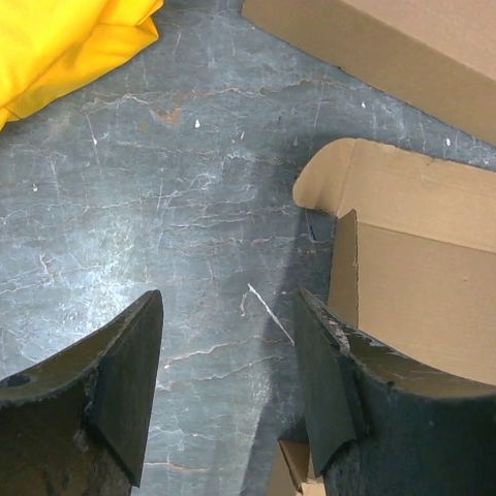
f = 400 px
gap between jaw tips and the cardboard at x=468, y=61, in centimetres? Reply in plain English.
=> Measured at the fingertips, my distance to the cardboard at x=468, y=61 is 21.3 cm.
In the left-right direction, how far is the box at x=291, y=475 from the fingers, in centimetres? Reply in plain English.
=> In the left-right direction, the box at x=291, y=475 is displaced from the claw by 4.6 cm right.
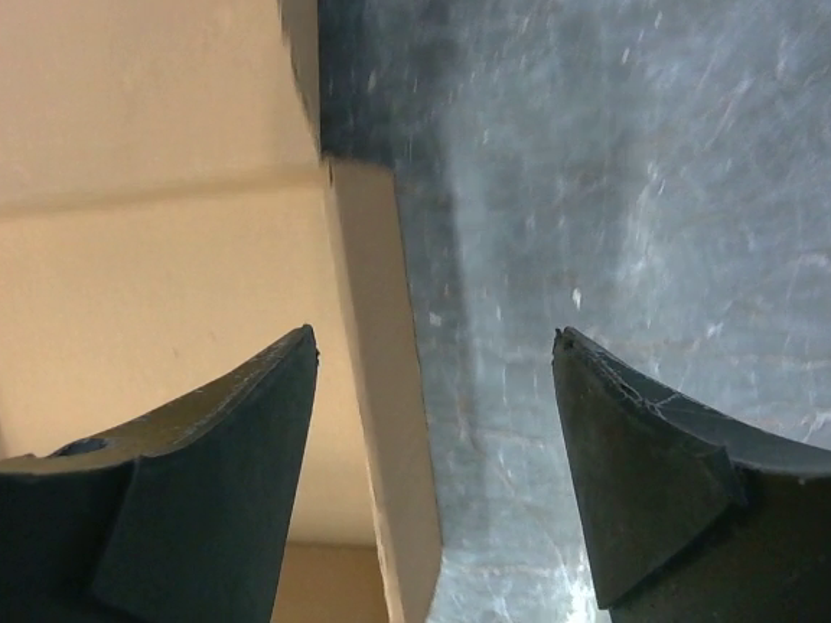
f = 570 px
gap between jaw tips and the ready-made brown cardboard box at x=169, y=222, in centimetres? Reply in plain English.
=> Measured at the fingertips, my distance to the ready-made brown cardboard box at x=169, y=222 is 16.7 cm.
